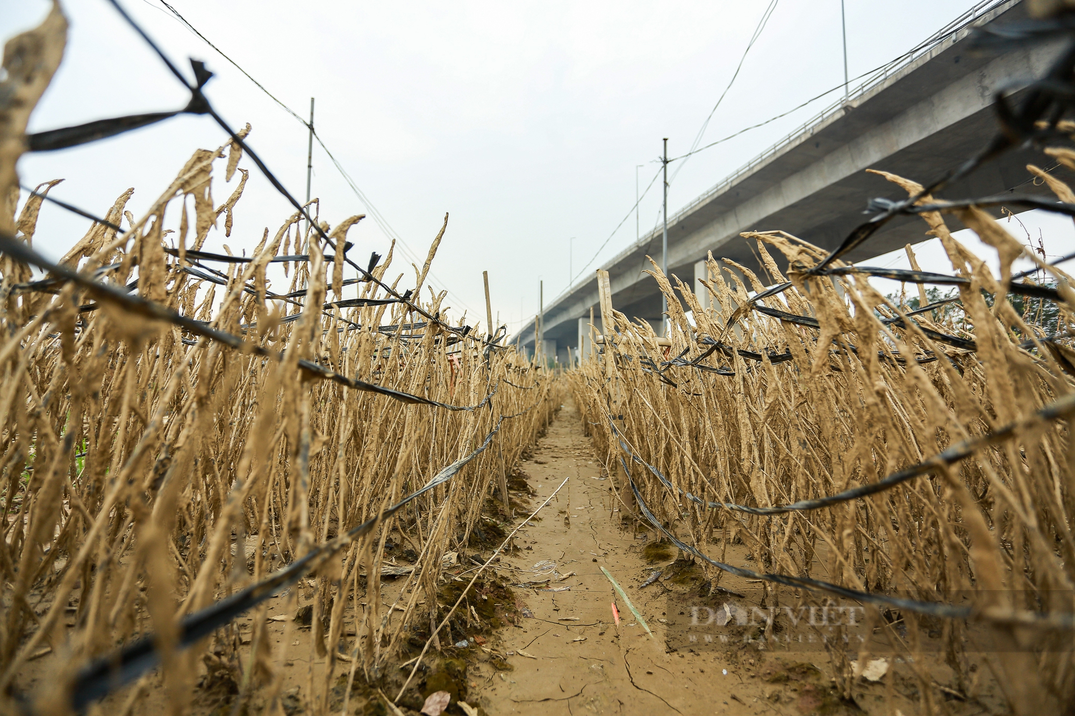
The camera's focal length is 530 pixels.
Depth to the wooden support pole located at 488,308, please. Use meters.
~4.261 m

